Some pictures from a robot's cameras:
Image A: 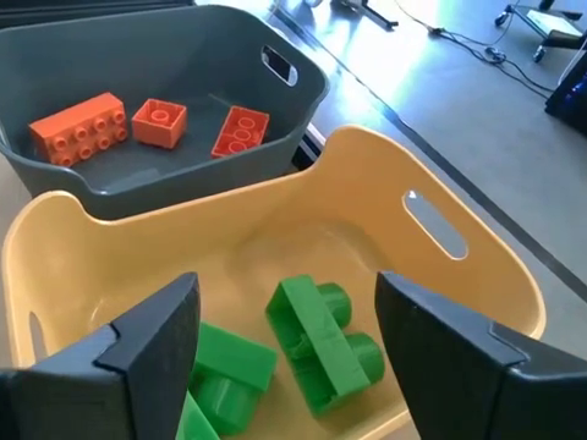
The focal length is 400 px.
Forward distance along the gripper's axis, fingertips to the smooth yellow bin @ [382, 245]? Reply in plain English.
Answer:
The approach-axis offset between the TCP and the smooth yellow bin @ [382, 245] is 134 mm.
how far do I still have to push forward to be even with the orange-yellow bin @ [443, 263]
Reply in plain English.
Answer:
Looking down the gripper's axis, the fingertips are behind the orange-yellow bin @ [443, 263] by 95 mm.
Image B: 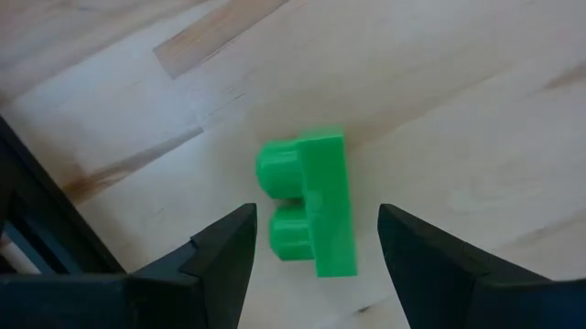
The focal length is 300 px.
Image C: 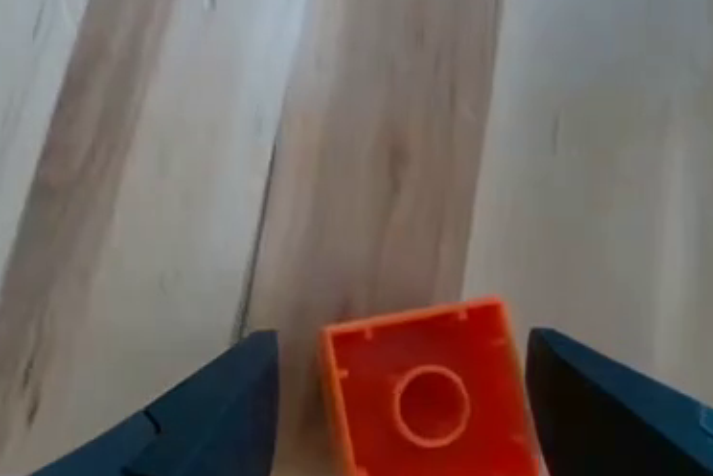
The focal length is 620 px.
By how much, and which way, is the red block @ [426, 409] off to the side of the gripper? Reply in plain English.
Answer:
The left-right offset of the red block @ [426, 409] with respect to the end effector is 2 mm right.
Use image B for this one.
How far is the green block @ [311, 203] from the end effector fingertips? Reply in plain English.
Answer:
The green block @ [311, 203] lies roughly 16 mm from the fingertips.
